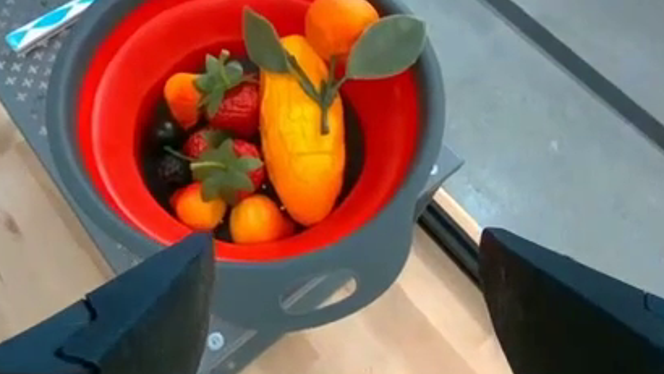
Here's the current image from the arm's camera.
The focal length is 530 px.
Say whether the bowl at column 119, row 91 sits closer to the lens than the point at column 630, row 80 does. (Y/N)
Y
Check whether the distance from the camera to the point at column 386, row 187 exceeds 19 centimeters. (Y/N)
Y
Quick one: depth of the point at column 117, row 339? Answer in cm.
approximately 6 centimeters
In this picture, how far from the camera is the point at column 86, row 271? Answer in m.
approximately 0.43 meters
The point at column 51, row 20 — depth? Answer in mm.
approximately 353 millimeters
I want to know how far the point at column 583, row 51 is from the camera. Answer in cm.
approximately 169 centimeters
